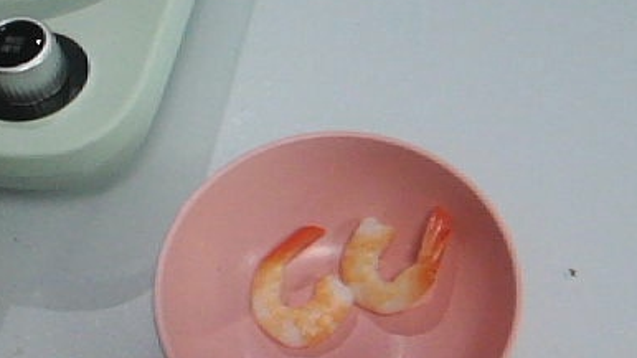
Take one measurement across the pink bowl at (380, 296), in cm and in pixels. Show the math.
Actual size ~ 13.3 cm
Edge pixels: (155, 296), (517, 296)
Apparent size = 517 - 155 = 362 px
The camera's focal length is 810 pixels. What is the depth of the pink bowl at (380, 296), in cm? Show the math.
Depth = focal length * actual size / apparent size = 810 * 13.3 / 362 = 29.8 cm
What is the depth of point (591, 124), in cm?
40.3
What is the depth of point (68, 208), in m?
0.390
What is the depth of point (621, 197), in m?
0.379
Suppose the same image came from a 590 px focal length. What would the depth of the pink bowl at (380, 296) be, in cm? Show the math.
Depth = focal length * actual size / apparent size = 590 * 13.3 / 362 = 21.7 cm
